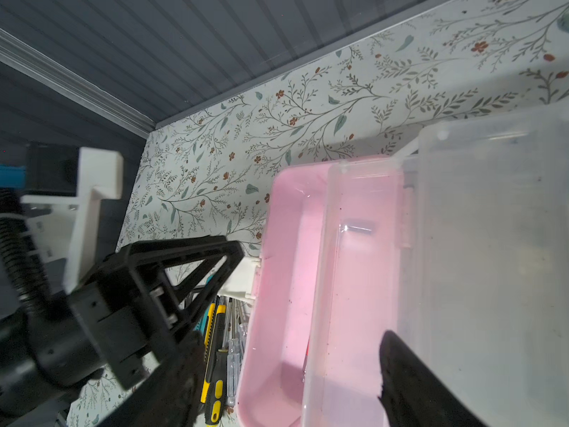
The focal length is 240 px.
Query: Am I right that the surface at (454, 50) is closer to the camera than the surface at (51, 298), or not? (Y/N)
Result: N
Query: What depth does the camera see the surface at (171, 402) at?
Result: 7.4 centimetres
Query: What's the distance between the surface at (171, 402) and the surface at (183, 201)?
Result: 50.7 centimetres
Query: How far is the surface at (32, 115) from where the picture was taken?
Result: 57.7 centimetres
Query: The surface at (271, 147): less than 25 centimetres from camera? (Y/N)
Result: N
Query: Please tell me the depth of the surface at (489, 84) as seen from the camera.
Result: 25.8 centimetres
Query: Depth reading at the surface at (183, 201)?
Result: 53.8 centimetres
